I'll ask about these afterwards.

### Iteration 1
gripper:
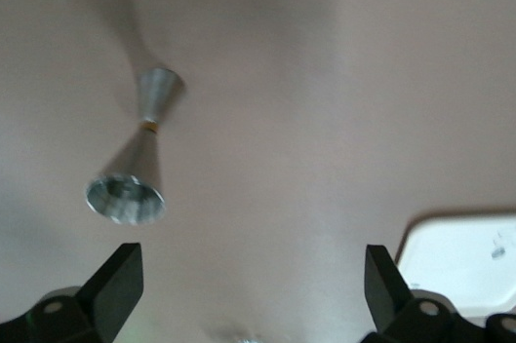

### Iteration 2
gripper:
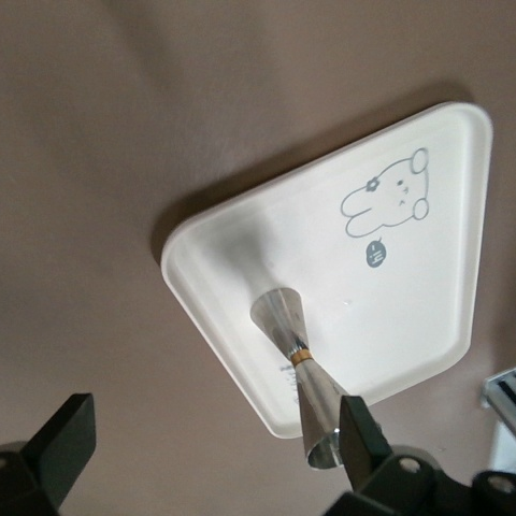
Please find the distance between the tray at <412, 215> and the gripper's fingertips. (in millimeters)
About 208 mm.
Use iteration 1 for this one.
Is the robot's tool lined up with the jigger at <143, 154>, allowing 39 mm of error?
No.

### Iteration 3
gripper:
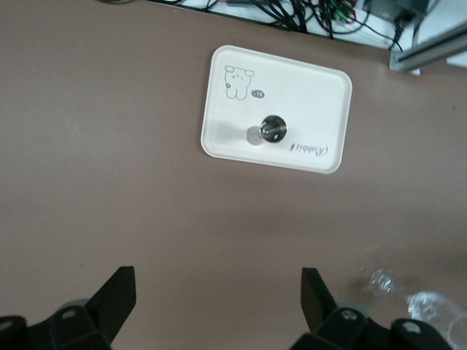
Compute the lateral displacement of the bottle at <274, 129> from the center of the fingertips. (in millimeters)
Right 74 mm.
